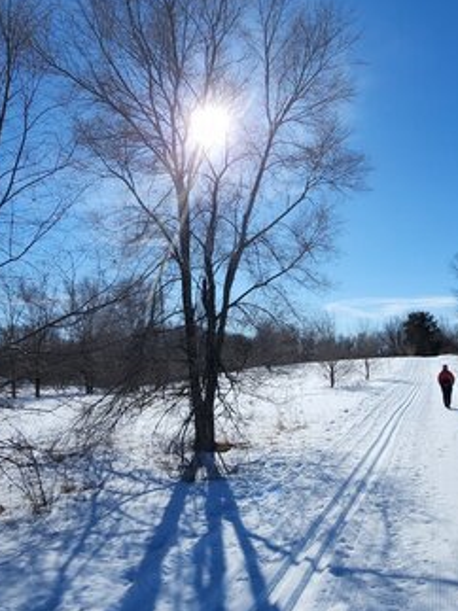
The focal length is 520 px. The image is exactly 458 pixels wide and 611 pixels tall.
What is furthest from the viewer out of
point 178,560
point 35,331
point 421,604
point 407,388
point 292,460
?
point 407,388

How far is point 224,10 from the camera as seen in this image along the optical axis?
1061cm

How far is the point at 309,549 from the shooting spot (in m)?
5.50

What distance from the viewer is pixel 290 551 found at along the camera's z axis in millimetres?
5470

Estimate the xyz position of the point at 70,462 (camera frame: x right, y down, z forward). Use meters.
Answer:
(-2.62, 2.63, 8.81)

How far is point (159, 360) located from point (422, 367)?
50047mm

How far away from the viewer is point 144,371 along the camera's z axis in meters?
9.57

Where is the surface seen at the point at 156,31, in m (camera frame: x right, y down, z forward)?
(-1.41, -5.33, 10.26)

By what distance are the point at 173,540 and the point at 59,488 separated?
137 inches

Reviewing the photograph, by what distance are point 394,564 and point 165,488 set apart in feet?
14.3

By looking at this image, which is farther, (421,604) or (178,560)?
(178,560)

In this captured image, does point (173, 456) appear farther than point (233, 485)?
Yes

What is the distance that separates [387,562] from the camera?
508 centimetres

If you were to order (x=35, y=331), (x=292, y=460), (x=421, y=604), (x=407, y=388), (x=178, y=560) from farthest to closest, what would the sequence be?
(x=407, y=388)
(x=292, y=460)
(x=35, y=331)
(x=178, y=560)
(x=421, y=604)

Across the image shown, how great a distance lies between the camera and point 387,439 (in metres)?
12.3

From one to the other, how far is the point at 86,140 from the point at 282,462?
7.18 m

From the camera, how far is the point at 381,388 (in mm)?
32603

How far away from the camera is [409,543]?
554 cm

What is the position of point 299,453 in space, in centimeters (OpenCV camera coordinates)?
(152, 316, 1111)

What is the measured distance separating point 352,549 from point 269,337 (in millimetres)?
5991

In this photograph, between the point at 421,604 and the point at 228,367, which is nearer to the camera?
the point at 421,604

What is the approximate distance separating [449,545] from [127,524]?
379 cm

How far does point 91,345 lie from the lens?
852 centimetres
